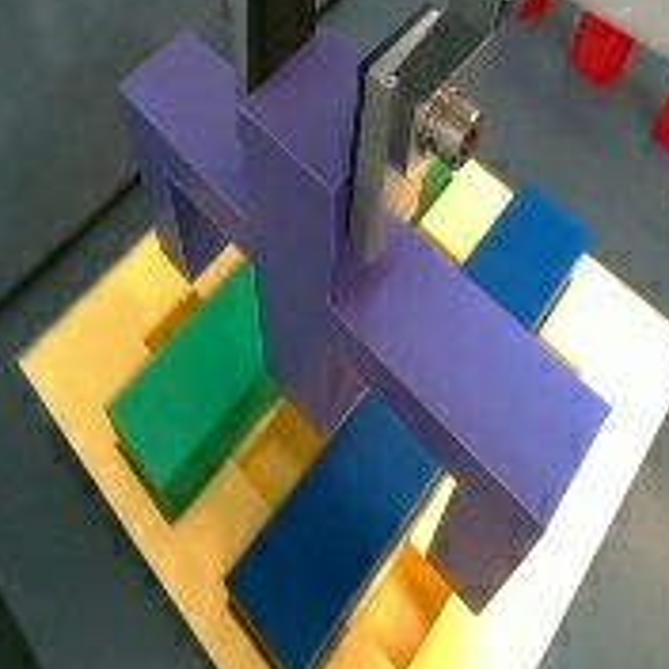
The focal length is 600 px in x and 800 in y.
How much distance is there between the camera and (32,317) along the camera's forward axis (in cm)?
34.4

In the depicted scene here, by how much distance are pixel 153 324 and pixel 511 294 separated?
6.57 inches

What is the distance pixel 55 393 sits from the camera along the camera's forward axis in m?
0.268

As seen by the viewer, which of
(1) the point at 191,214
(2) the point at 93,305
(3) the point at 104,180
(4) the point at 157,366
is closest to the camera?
(1) the point at 191,214

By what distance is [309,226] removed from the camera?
0.459 feet

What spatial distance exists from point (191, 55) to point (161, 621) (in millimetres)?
200

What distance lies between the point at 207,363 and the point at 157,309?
54 millimetres

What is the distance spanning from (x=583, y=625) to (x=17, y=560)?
0.277 m

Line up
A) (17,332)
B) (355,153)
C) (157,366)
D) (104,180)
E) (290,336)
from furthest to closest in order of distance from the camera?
1. (104,180)
2. (17,332)
3. (157,366)
4. (290,336)
5. (355,153)

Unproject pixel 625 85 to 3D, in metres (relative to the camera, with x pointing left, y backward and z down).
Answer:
(-0.213, -0.445, -0.137)

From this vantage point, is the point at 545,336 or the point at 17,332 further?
the point at 17,332

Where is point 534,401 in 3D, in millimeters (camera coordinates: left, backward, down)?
(-47, -145, 12)

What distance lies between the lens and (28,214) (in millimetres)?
342

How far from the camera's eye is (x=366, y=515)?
22.7 cm

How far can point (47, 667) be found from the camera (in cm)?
27.4

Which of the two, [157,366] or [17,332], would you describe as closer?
[157,366]

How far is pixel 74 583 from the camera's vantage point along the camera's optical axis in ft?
0.945

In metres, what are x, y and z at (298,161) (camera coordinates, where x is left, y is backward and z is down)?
(0.008, -0.129, -0.029)

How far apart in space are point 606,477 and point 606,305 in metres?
0.068

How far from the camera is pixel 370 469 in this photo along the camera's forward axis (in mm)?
234

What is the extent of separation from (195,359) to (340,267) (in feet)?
0.397

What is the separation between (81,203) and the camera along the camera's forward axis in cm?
36.0

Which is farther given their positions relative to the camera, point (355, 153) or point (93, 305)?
point (93, 305)
